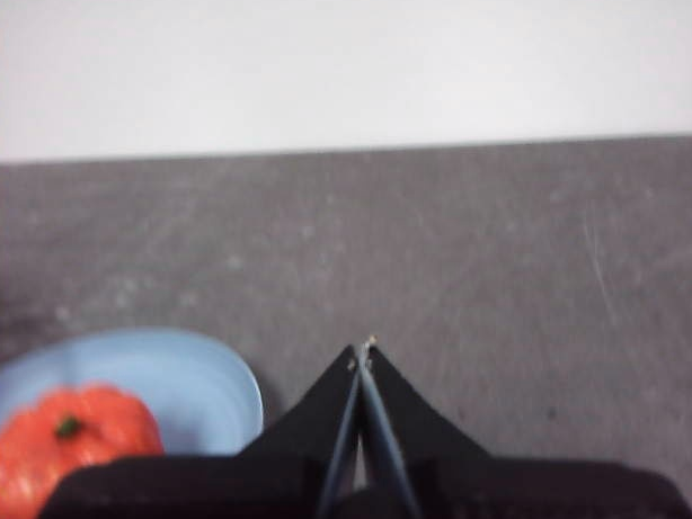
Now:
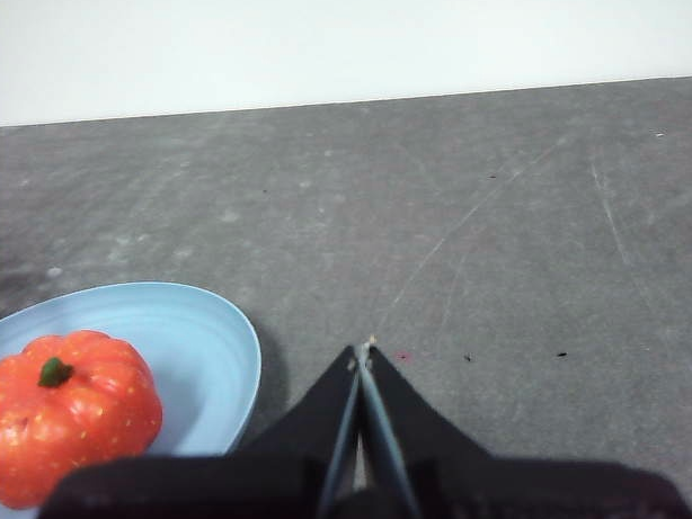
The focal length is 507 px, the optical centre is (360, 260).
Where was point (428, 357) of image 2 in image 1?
hidden
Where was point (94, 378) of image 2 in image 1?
[103, 432]
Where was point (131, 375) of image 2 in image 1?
[138, 427]
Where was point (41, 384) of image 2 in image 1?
[54, 438]
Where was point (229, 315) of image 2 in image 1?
[233, 366]
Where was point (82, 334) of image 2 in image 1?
[93, 390]
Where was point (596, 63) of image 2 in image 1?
[589, 120]
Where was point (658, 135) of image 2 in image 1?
[648, 194]
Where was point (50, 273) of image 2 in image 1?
[59, 315]
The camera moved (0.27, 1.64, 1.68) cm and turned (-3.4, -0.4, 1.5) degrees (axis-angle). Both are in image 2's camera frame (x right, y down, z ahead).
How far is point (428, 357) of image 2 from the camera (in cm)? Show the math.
Match in image 1: hidden, so can't triangulate
Depth by eye ~ 29.8 cm
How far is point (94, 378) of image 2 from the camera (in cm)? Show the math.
Match in image 1: (103, 432)
Lens distortion: small
Without the rotation = (103, 432) rotated by (3.4, 0.4, -1.5) degrees = (116, 405)
Parallax in y = 405 - 378 = 27 px
Pixels from centre = 405 - 260 = 145 px
Depth = (focal length * move down - pixels from centre * move ahead) / parallax = (507 * 1.64 - 145 * 1.68) / 27 = (831.48 - 243.6) / 27 = 587.88 / 27 = 21.8 cm
